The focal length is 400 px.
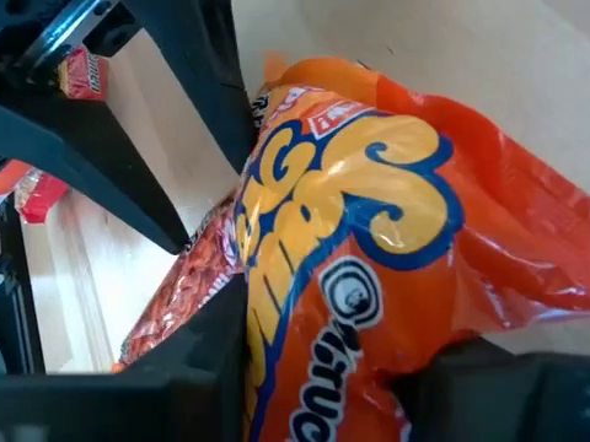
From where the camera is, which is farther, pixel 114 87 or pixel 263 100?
pixel 114 87

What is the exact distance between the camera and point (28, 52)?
11.9cm

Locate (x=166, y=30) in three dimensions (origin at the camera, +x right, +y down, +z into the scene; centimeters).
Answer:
(-3.5, -5.2, 10.6)

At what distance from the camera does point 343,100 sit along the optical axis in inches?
3.39

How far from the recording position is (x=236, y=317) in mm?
74

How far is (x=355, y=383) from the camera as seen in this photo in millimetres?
63

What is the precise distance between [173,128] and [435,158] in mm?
154

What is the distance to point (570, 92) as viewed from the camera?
10.0 centimetres

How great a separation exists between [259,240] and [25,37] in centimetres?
10.6

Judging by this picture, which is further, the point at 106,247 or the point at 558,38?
the point at 106,247

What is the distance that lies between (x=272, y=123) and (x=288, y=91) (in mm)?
10

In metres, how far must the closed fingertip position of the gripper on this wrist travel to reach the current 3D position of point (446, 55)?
0.08

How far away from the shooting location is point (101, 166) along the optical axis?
121mm

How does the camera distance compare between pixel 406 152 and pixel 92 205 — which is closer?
pixel 406 152

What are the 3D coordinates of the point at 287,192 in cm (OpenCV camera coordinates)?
(-0.2, -0.6, 7.7)

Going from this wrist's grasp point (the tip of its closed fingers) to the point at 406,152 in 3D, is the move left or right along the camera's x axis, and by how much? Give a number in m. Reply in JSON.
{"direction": "right", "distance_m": 0.018}

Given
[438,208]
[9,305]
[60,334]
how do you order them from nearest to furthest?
[438,208], [60,334], [9,305]

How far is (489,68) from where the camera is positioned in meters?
0.11

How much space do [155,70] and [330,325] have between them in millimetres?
188

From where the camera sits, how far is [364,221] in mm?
62

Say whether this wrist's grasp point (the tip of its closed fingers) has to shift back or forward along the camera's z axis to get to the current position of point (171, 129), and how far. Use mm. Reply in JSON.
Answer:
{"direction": "forward", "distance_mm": 82}

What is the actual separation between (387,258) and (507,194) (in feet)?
0.08

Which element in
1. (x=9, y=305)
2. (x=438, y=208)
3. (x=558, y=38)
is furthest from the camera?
(x=9, y=305)

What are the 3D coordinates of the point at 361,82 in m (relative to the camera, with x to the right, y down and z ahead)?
(0.015, -0.031, 0.092)

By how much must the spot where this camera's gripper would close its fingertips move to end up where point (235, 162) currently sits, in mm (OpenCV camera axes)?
(-18, -36, 9)

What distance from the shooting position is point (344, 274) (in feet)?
0.20
